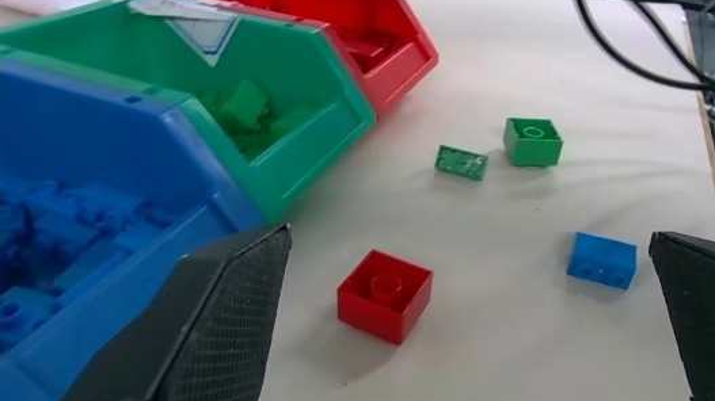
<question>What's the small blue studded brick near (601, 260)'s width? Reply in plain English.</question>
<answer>About 3 cm, judging by the image.</answer>
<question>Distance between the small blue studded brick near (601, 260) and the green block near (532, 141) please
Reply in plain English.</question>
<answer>I get 11 cm.</answer>
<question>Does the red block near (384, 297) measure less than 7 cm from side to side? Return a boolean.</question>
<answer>true</answer>
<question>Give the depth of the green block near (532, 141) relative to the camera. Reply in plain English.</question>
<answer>It's roughly 34 cm from the lens.</answer>
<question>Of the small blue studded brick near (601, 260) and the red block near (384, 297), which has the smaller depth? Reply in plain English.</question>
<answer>The red block is in front.</answer>
